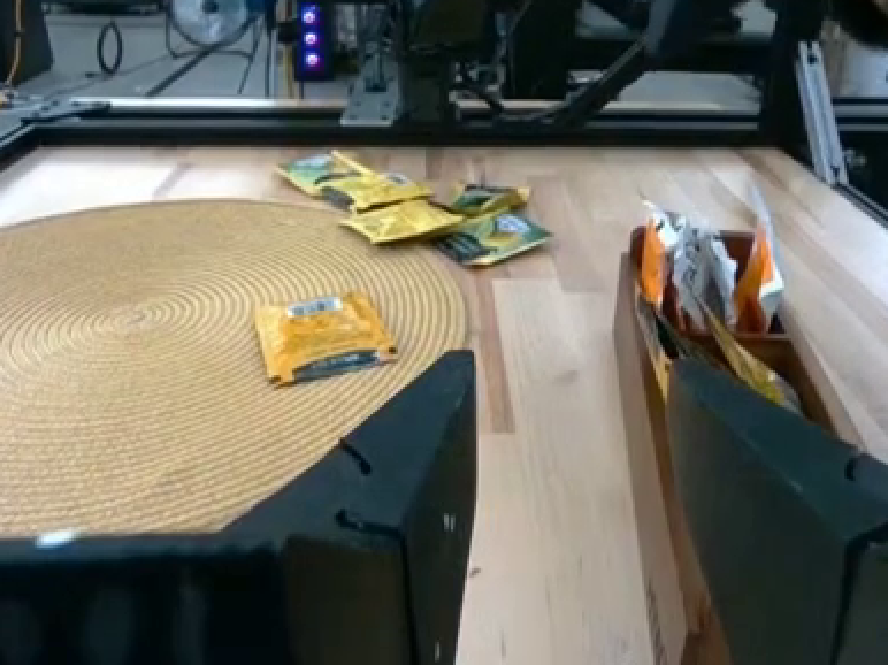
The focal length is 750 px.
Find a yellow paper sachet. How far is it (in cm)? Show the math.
Pixel: (327, 339)
Edge pixels: (262, 348), (382, 324)
Size in pixels = sqrt((382 - 262)**2 + (348 - 324)**2) = 122 px
Actual size ~ 5.2 cm
Distance from the camera = focal length * actual size / size in pixels = 750 * 5.2 / 122 = 32.0 cm
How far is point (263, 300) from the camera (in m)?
0.354
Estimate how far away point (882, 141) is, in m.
0.702
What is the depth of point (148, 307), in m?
0.346
